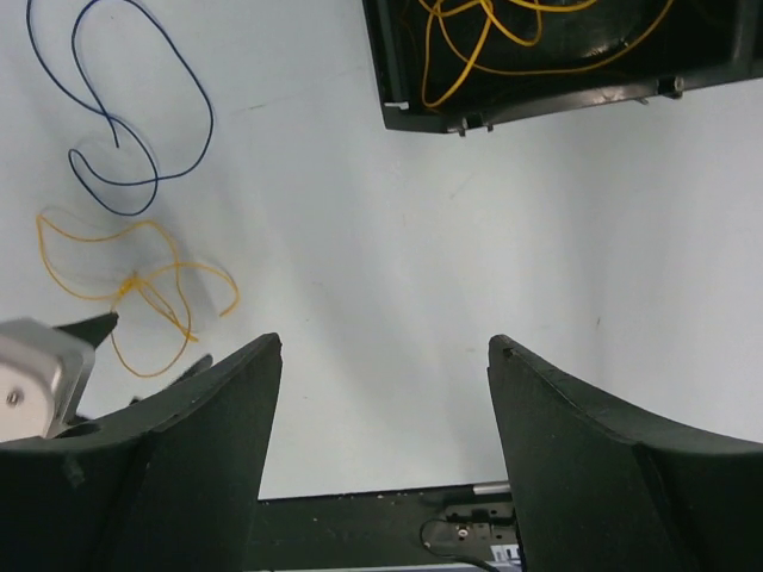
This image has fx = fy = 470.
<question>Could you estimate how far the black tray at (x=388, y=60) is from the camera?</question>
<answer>26.4 cm, roughly.</answer>
